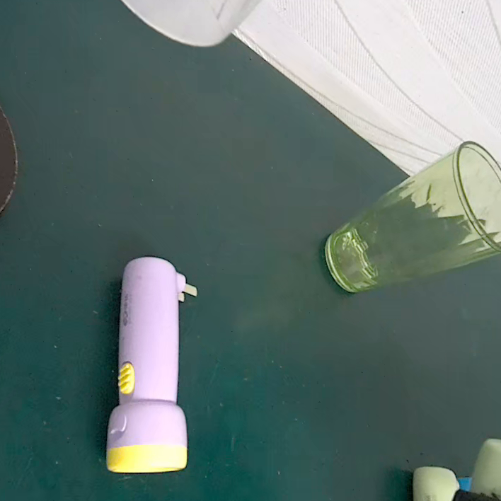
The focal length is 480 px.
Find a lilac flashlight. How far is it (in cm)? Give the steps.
Pixel: (146, 427)
Endpoints: (145, 472), (158, 258)
Size in pixels = √((158 − 145)² + (472 − 258)²) = 214 px
True size ≈ 12.0 cm
Depth = focal length × true size / size in pixels = 480 × 12.0 / 214 = 26.9 cm
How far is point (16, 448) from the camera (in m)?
0.257
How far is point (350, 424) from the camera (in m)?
0.402
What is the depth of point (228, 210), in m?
0.394
